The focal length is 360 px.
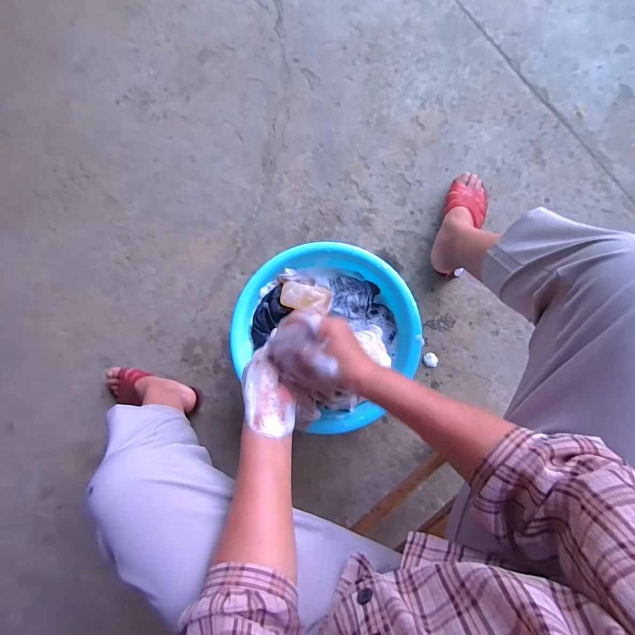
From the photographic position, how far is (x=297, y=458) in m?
0.824

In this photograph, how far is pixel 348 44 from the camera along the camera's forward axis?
0.891 meters

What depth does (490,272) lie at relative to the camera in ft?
1.854

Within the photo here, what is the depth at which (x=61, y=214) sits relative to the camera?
96.7 centimetres

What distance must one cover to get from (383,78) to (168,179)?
1.928ft

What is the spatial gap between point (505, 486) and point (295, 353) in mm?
248

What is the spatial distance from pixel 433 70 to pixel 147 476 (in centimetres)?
101.0

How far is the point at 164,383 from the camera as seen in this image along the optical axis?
0.789m

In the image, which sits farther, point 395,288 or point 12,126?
point 12,126

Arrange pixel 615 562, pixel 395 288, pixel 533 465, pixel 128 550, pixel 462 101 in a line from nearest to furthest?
pixel 615 562, pixel 533 465, pixel 128 550, pixel 395 288, pixel 462 101

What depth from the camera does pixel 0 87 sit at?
0.995 metres

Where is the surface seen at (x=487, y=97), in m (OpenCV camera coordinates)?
(0.397, -0.515, 0.841)

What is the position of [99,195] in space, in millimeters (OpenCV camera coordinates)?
(-578, -324, 955)

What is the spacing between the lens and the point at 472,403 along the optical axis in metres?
0.780

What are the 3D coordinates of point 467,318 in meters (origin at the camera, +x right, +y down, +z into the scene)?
(0.330, 0.002, 0.795)

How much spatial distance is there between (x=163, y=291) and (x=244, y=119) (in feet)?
1.586

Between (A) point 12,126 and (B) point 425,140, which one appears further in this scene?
(A) point 12,126

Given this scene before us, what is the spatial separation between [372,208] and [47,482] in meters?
1.043

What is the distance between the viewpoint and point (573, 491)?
0.920 feet

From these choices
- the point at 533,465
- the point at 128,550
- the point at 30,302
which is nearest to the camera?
the point at 533,465

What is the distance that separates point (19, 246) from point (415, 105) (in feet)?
3.517

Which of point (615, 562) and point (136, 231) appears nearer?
point (615, 562)

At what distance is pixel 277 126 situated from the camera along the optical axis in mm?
900
